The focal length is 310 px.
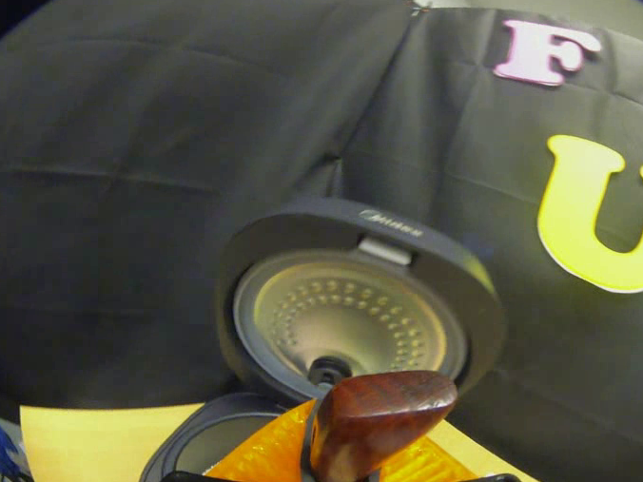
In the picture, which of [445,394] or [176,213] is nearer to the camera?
[445,394]

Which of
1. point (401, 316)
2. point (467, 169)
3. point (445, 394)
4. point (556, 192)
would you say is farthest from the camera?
point (467, 169)

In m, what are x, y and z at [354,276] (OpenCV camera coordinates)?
(0.022, 0.027, 0.205)

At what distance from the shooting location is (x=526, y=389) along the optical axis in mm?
496

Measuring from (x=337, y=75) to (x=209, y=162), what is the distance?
0.502 metres

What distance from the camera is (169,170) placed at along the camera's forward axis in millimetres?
839

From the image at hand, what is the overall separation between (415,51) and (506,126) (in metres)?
0.393

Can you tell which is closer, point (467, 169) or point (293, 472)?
point (293, 472)

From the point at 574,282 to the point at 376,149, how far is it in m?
0.580

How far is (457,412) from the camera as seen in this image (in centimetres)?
56.1

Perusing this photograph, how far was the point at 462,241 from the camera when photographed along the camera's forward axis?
0.632 metres

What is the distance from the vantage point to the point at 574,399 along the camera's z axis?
0.392m

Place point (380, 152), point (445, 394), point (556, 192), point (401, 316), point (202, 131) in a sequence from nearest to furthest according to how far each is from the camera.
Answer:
point (445, 394)
point (401, 316)
point (556, 192)
point (380, 152)
point (202, 131)

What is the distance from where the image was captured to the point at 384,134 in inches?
29.25

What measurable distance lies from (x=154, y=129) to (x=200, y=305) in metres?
0.631

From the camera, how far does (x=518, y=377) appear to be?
19.93 inches

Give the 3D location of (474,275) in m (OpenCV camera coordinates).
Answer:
(0.092, 0.021, 0.167)

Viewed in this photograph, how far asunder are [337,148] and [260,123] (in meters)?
0.282

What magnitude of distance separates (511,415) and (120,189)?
4.088 feet

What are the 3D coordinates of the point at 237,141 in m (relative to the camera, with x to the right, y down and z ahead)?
(-0.266, -0.362, 0.897)

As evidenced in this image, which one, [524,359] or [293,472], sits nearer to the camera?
[293,472]

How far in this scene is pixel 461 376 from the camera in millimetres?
197

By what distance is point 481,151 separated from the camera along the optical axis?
0.634 metres
